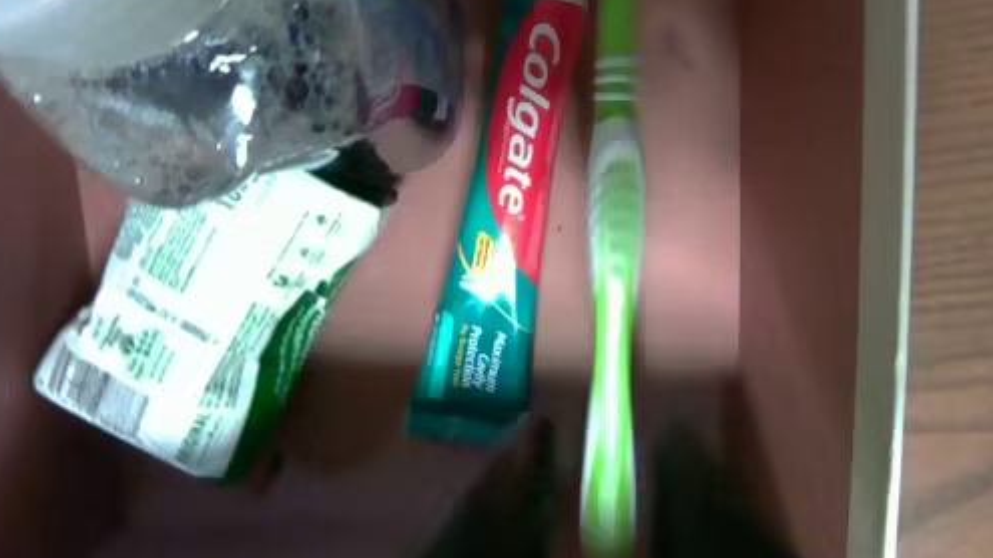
Sweeping your eyes across the image from left to right, which do you reach first, the toothpaste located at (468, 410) or the green packet located at (169, 366)?
The green packet
Would it be a mistake to describe the green packet located at (169, 366) as being to the left of the toothpaste in this photo?
No
